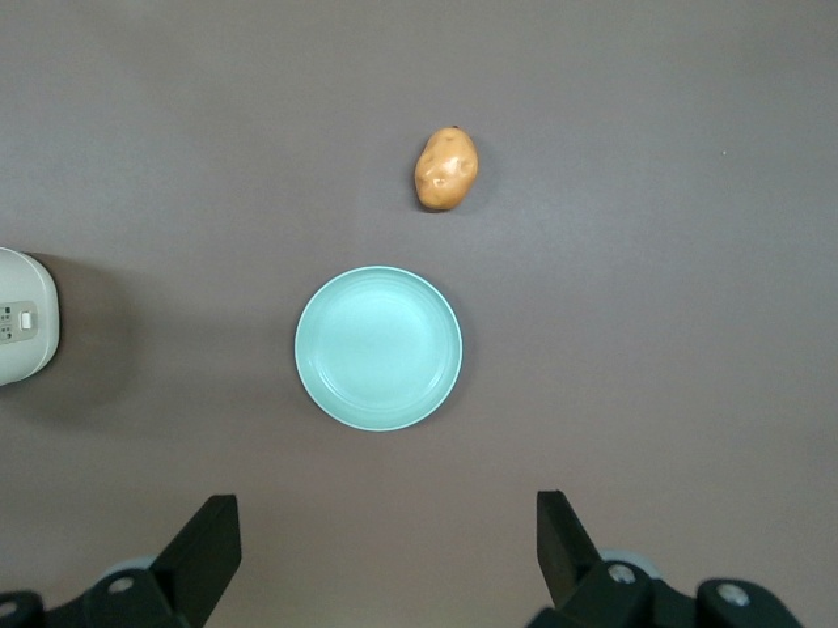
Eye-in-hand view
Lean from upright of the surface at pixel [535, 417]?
90 degrees
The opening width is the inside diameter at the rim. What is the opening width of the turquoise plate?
0.18m
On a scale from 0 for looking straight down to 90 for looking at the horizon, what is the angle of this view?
6 degrees
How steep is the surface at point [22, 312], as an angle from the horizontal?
86 degrees
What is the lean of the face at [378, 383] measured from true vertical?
89 degrees
